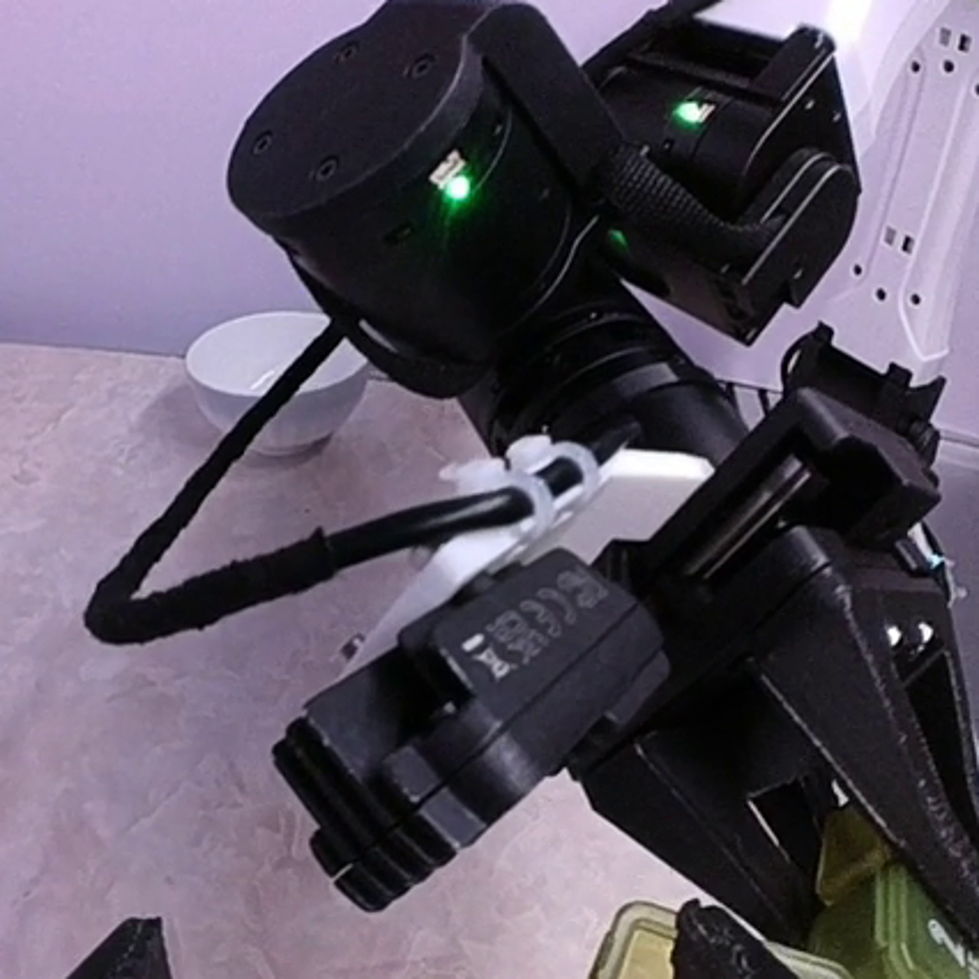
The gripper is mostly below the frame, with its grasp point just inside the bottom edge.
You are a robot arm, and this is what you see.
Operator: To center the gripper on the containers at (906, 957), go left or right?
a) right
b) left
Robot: a) right
